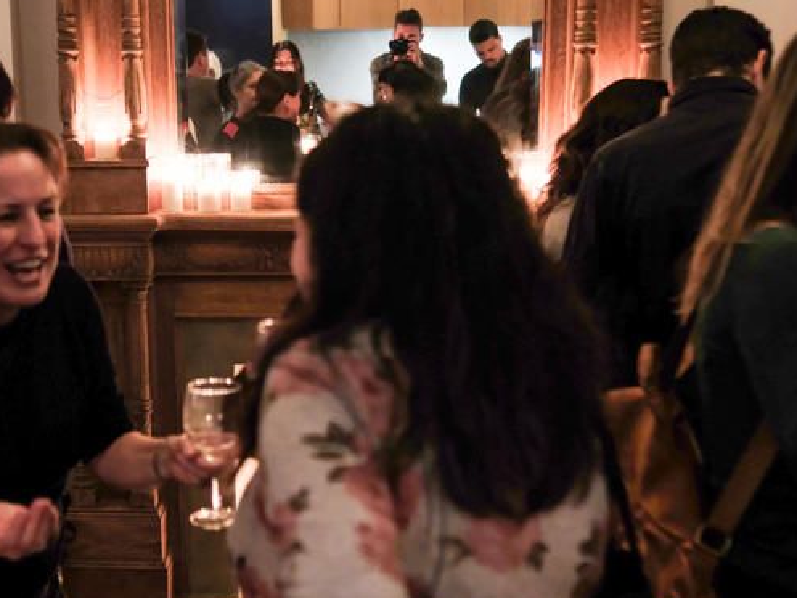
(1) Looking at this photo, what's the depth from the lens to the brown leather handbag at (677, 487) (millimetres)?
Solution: 1909 millimetres
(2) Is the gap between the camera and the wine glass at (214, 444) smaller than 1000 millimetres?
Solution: no
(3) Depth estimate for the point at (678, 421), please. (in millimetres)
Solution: 1920 millimetres
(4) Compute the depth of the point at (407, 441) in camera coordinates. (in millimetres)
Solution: 1600 millimetres
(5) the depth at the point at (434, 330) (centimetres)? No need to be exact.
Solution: 161 centimetres
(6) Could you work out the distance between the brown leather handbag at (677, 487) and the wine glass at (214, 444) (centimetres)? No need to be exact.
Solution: 54 centimetres
